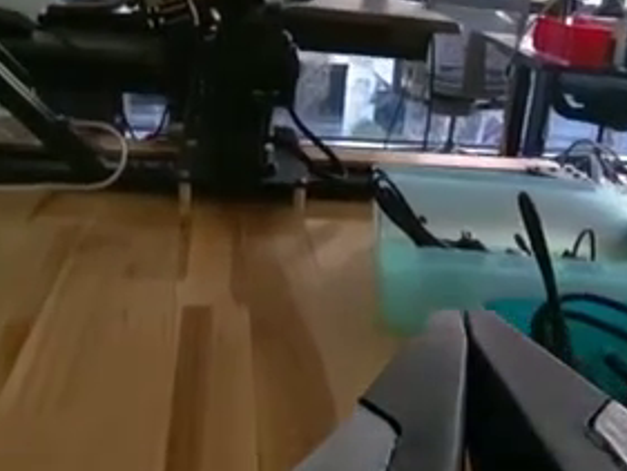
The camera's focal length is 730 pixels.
Q1. Looking at this photo, what's the depth of point (275, 255)?
A1. 59.5 centimeters

Q2. Guess how far point (63, 25) is from the lens.
A2. 108.3 centimeters

Q3. In this image, is point (137, 228) over 100 centimeters away from the camera? Write 1 for yes and 0 for no.
A3. 0

Q4. Guess how far point (610, 255) is from the lens.
A4. 62.8 centimeters

Q5. What's the 3D distance point (431, 349) to point (275, 255)?
A5. 50.8 centimeters

Q6. depth from camera for point (97, 347)
A6. 45.4 centimeters

